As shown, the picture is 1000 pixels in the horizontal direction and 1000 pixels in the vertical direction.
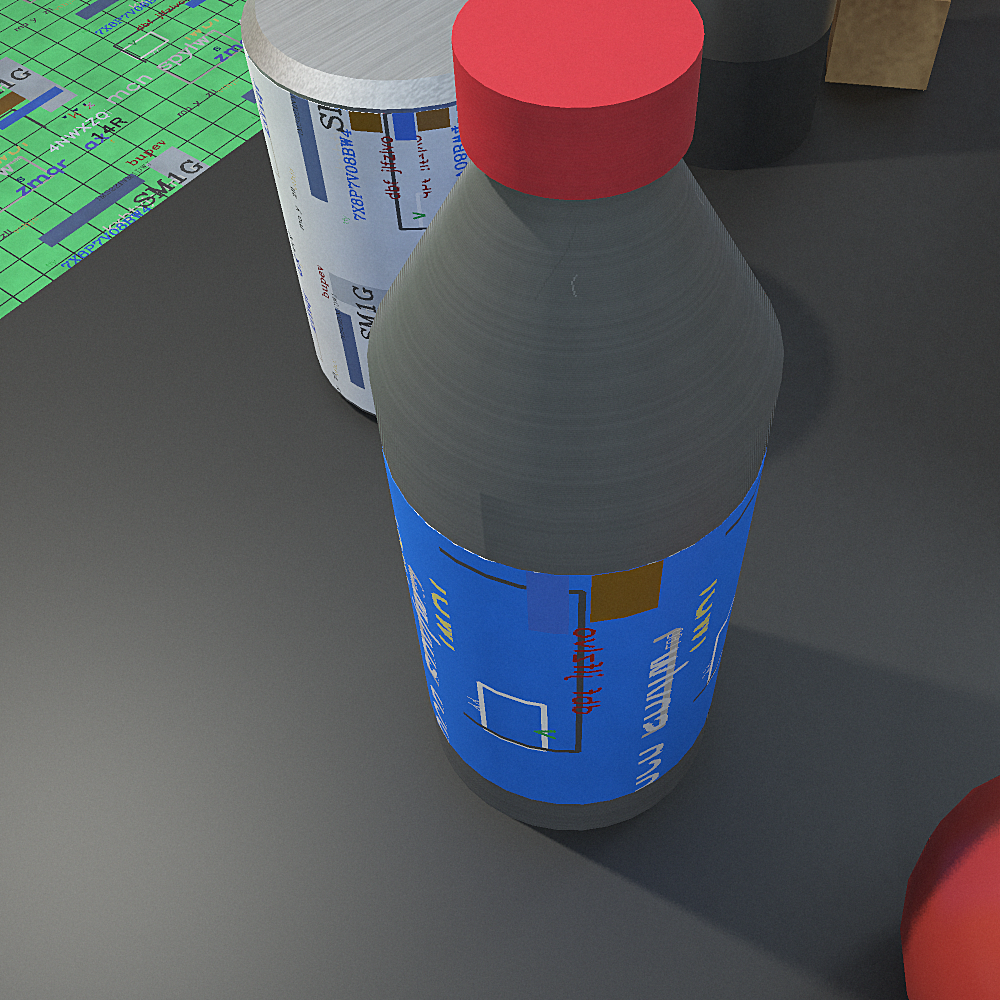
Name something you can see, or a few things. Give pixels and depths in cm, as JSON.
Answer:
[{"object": "bottle", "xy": [574, 413], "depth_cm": 16.1}]

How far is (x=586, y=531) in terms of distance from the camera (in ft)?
0.56

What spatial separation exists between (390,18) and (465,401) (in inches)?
5.17

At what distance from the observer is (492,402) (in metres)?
0.16

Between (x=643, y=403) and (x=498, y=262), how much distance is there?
2.7 centimetres

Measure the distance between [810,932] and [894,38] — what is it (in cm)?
29.5

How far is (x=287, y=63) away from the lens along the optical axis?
0.828ft

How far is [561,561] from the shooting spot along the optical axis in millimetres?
178

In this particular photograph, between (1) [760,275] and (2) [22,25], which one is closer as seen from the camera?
(1) [760,275]

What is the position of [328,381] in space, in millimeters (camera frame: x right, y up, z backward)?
(-49, 34, -346)

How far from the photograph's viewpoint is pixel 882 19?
0.40 meters

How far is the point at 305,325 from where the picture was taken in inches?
14.16

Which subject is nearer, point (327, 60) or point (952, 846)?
point (952, 846)

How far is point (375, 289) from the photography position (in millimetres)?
290

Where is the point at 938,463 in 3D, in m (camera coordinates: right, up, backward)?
(0.116, 0.010, -0.319)

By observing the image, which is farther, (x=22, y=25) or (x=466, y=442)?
(x=22, y=25)

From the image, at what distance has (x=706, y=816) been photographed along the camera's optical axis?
26.5 cm
